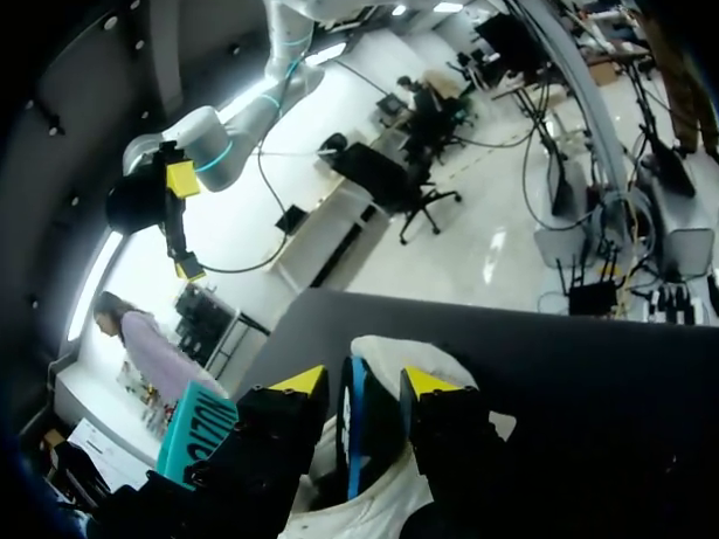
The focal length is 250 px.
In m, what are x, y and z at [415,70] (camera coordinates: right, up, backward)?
(1.066, 3.912, -3.594)

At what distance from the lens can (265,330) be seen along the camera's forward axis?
270.6 cm

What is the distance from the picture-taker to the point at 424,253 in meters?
1.827

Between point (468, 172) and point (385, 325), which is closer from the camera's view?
point (385, 325)

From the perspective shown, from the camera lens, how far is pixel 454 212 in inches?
73.68

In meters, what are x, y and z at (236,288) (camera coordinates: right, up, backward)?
(-1.394, -0.207, -2.558)

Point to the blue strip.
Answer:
(355, 423)

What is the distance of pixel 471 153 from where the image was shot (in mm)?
2330

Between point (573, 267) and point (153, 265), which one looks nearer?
point (573, 267)

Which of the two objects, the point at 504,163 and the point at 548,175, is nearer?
the point at 548,175

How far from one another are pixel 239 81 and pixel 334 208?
2275 millimetres

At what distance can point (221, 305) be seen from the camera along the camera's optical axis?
2245 mm

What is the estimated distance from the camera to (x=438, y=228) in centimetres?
189.7

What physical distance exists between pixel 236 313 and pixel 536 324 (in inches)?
104.17

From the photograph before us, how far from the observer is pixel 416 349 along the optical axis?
12.7cm

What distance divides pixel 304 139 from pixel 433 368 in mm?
3471

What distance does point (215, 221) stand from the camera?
2.447 metres

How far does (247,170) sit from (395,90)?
2.869m
